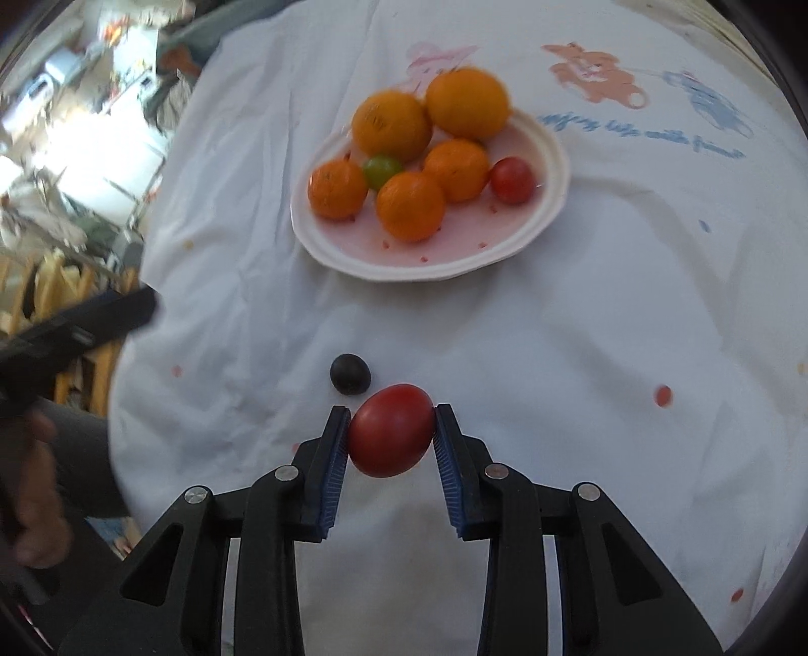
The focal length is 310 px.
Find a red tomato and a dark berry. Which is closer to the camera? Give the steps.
Red tomato: at (392, 432), depth ≈ 10.3 cm
Dark berry: at (350, 374), depth ≈ 16.8 cm
Depths: 10.3 < 16.8
Closer: red tomato
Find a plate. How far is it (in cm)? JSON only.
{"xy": [553, 202], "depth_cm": 14.7}
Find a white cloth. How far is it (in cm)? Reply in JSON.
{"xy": [632, 313], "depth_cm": 13.0}
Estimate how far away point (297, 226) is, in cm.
19.7
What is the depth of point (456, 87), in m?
0.156
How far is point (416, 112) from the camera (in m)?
0.182
